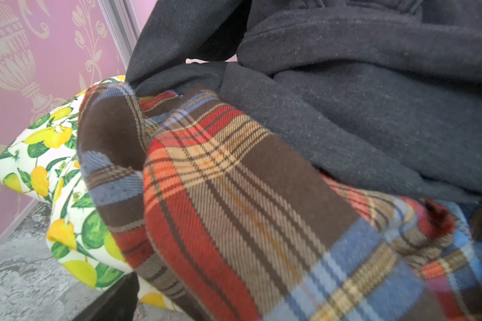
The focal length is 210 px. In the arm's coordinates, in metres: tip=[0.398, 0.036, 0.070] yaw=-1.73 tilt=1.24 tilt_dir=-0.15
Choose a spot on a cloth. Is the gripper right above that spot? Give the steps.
Cloth: at (388, 77)
Spot straight below the gripper: (238, 314)
Offset right in the picture: about 0.068 m
Offset up in the picture: about 0.057 m
Picture right, in the arm's axes = (cos(yaw), sin(yaw)) = (cos(-1.73), sin(-1.73)) = (-0.159, -0.987)
Picture up, in the arm's axes = (-sin(yaw), cos(yaw)) = (0.987, -0.159)
Move = offset right * picture right + offset up * picture up = 0.068 * (-0.159, -0.987) + 0.057 * (0.987, -0.159) = (0.045, -0.076) m
New position = tip + move = (0.398, 0.036) + (0.045, -0.076) = (0.443, -0.040) m
Distance to move = sqrt(0.045^2 + (-0.076)^2) = 0.088 m
Lined up (within 0.02 m)? 0.088 >= 0.02, so no
